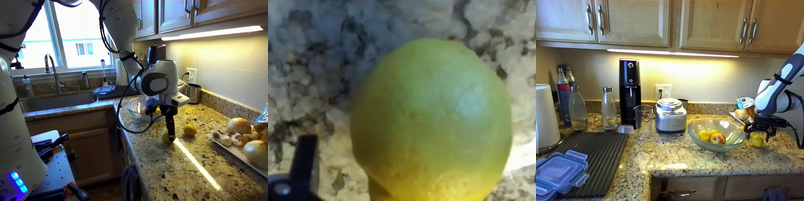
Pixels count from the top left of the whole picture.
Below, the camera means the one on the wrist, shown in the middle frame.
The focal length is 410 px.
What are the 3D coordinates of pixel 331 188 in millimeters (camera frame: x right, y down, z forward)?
(-37, 45, 205)

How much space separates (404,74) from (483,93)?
27 mm

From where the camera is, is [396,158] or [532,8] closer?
[396,158]

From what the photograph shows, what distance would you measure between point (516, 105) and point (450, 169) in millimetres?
73

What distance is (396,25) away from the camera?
0.571 ft

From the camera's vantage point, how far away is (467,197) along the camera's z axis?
14.1cm

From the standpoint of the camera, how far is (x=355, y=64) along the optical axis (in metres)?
0.180

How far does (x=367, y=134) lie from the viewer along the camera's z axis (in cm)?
14.1

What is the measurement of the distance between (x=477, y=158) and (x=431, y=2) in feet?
0.230

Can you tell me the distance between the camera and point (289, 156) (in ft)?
0.642

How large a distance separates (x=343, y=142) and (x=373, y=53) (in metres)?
0.047

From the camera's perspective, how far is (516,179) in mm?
210

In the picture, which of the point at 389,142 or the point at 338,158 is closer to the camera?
the point at 389,142

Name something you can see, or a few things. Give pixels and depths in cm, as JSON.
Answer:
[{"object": "greenish fruit", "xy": [432, 124], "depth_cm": 13.2}]

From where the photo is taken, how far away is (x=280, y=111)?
0.609 ft

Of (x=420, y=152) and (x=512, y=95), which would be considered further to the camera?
(x=512, y=95)

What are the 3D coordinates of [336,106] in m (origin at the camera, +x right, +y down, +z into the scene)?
(-0.031, 0.003, 0.187)

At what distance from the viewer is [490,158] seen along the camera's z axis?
0.140 meters
